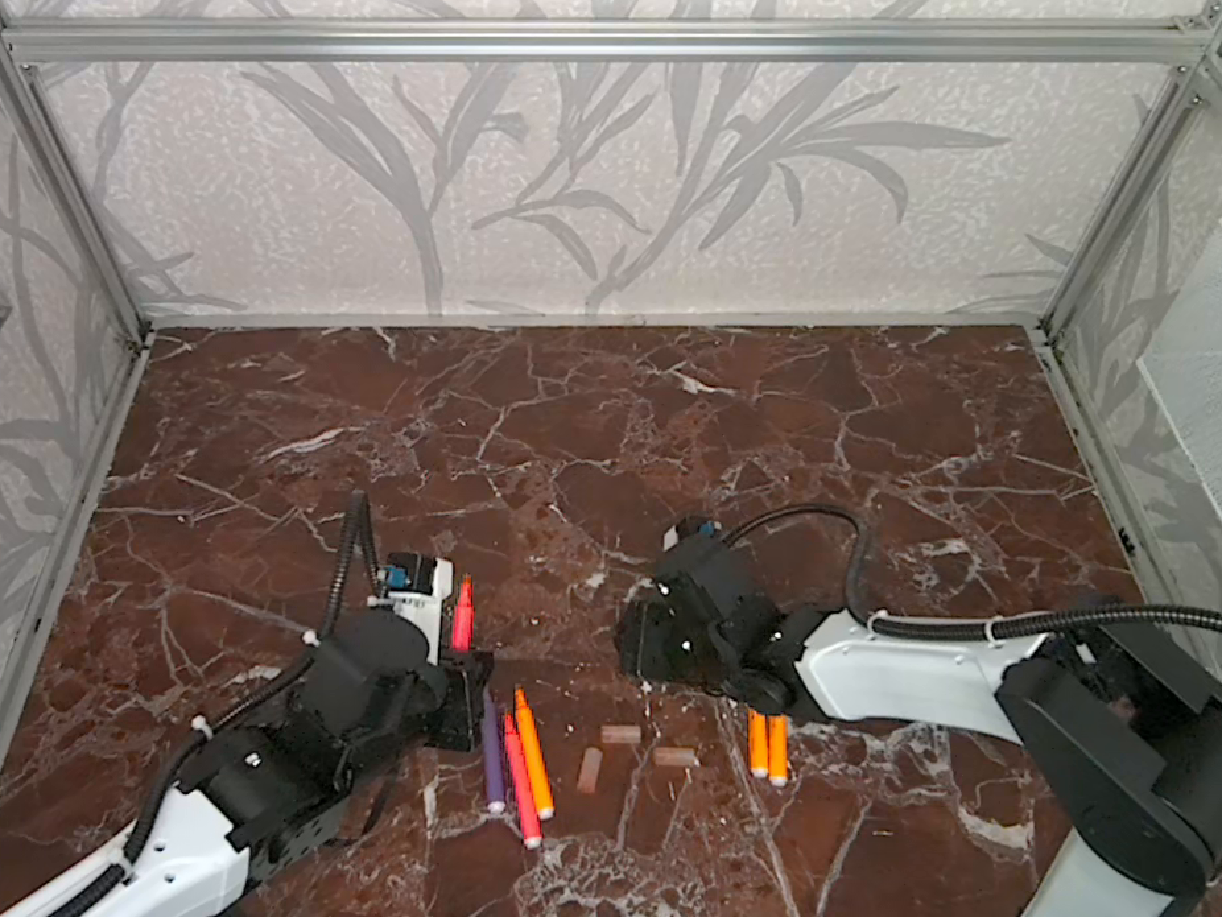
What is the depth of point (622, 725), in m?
0.91
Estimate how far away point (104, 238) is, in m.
1.15
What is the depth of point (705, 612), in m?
0.75
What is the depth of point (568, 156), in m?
1.10
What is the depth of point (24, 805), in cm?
86.3
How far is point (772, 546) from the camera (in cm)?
103.6
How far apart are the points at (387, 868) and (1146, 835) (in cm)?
58.7
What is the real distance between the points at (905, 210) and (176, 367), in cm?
90.7
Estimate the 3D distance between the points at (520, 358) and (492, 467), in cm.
16.9
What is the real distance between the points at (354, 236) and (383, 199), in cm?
6.8
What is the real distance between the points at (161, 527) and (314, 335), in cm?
31.0
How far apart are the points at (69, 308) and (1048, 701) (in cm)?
108.1
